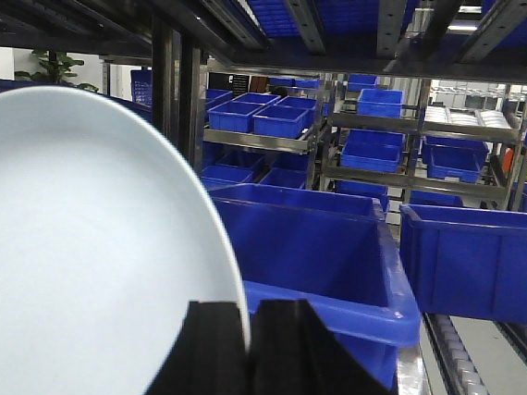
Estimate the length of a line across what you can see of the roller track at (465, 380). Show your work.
Actual span ≈ 4.5 cm
Opposite edges: (446, 389), (478, 375)
Apparent span = √((478 − 446)² + (389 − 375)²) = 35 px
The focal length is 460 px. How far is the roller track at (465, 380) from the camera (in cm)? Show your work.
Distance from the camera = focal length × actual span ÷ apparent span = 460 × 4.5 ÷ 35 = 59.1 cm
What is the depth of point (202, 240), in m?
0.158
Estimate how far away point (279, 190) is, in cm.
103.5
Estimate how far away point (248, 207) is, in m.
0.752
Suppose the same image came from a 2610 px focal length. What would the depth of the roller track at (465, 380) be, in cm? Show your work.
Distance from the camera = focal length × actual span ÷ apparent span = 2610 × 4.5 ÷ 35 = 335.6 cm
